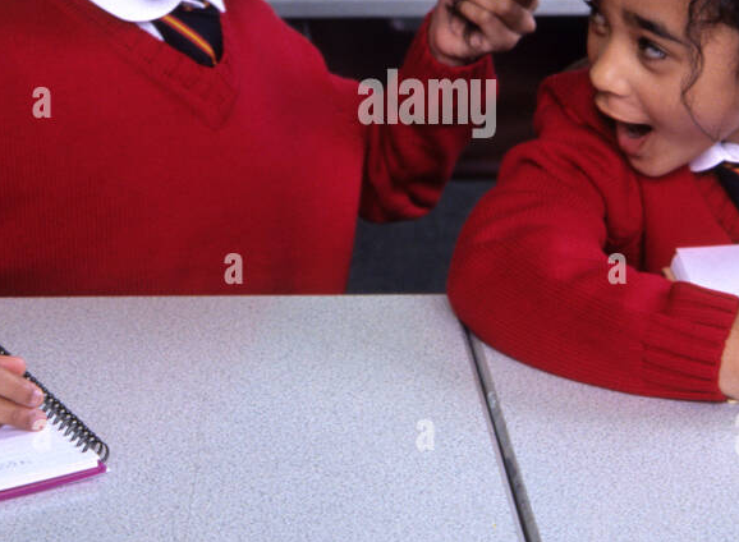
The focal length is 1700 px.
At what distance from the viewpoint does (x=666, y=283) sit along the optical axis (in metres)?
1.18

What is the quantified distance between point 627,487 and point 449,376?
185 millimetres

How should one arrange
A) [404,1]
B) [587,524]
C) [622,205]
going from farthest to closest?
[404,1] → [622,205] → [587,524]

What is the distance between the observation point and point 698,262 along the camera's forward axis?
1.24 m

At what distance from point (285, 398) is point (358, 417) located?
0.05m

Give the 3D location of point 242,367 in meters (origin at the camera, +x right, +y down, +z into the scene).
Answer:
(-0.09, 0.07, 1.19)

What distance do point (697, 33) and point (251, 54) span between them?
1.46ft

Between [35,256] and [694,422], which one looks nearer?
[694,422]

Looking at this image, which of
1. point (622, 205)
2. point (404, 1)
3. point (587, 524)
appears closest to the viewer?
point (587, 524)

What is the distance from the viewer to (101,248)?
146 cm

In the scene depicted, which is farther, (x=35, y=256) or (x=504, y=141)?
(x=504, y=141)

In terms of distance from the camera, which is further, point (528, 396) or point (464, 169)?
point (464, 169)

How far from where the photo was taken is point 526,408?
114 centimetres

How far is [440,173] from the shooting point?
1585mm

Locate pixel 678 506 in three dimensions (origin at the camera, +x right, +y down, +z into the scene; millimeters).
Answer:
(184, 140, 1017)

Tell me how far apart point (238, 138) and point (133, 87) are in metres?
0.10

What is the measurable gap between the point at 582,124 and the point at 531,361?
0.28 m

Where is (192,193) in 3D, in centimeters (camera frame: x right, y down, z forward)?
(-15, -7, 147)

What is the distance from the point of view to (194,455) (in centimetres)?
107

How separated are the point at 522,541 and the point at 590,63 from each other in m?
0.52

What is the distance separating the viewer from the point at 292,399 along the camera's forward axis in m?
1.14

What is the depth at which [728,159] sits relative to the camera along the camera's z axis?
4.40 feet

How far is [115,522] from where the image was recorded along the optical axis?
3.28 feet
